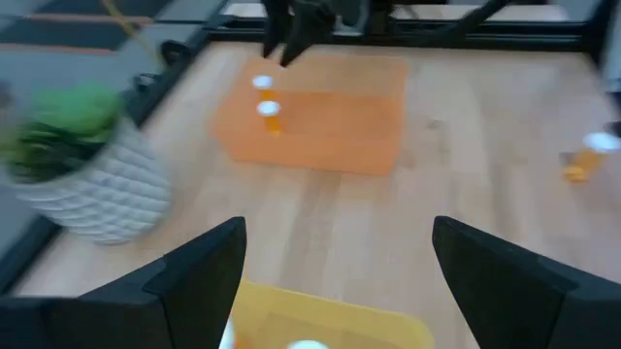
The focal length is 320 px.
Does reaching the bottle at <600, 143> mean moving the hand left or right?
Right.
What is the forward (approach-axis) distance from the jaw tips to the bottle at <600, 143>?
239 mm.
